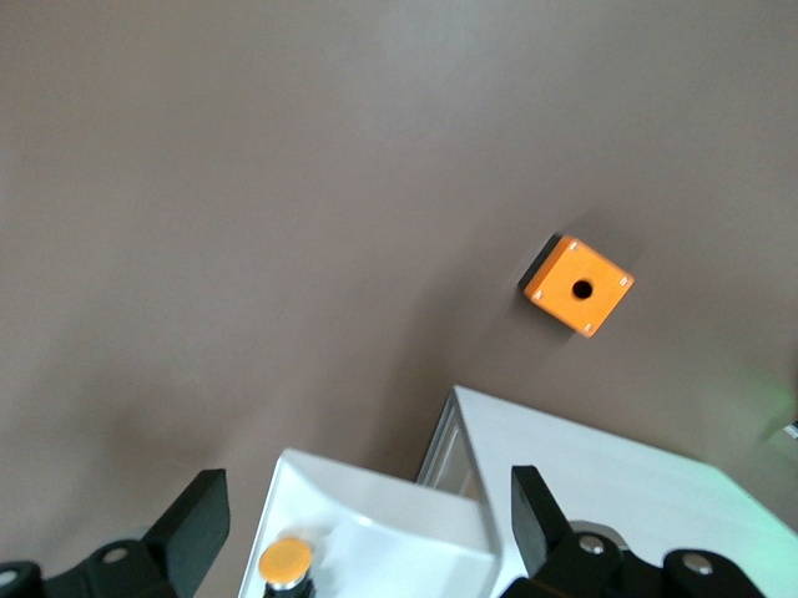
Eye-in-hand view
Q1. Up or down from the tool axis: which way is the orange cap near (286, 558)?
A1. It's down.

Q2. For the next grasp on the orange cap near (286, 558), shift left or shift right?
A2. The orange cap near (286, 558)? left.

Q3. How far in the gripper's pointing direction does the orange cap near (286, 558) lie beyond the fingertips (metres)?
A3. 0.173 m in the pointing direction.

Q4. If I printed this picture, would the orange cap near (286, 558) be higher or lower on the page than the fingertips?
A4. The orange cap near (286, 558) is lower in the picture.

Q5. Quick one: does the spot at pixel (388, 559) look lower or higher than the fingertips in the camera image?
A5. The spot at pixel (388, 559) is lower in the camera image.

